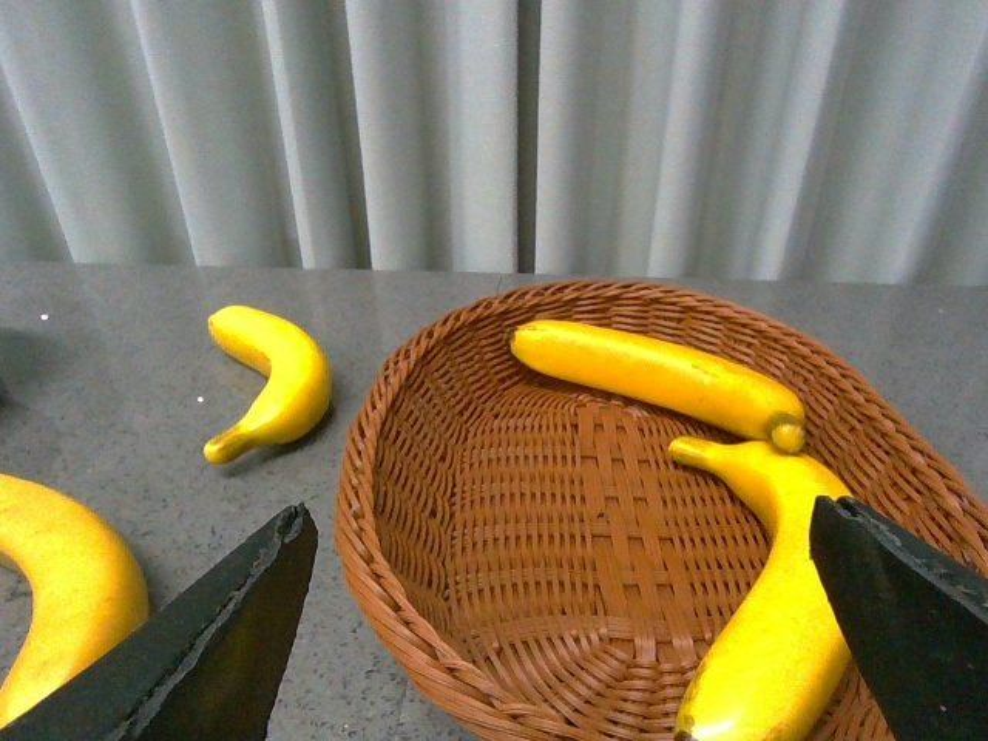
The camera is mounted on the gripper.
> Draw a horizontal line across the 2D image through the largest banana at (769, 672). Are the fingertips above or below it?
The fingertips appear above the largest banana at (769, 672) in the 2D image.
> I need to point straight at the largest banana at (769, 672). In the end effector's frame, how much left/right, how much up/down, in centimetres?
Move the gripper 7.9 centimetres right and 10.7 centimetres down.
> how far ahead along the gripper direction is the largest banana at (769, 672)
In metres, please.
About 0.045 metres along the axis.
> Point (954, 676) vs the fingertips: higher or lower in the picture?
In the picture, point (954, 676) appears lower than the fingertips.
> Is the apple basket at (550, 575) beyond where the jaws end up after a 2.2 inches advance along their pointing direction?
Yes
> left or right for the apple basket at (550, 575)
Right, as far as I can tell.
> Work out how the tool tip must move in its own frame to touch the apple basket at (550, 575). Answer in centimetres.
The fingertips will meet the apple basket at (550, 575) after a gripper-frame move of 1.7 centimetres right, 14.8 centimetres down and 12.1 centimetres forward.
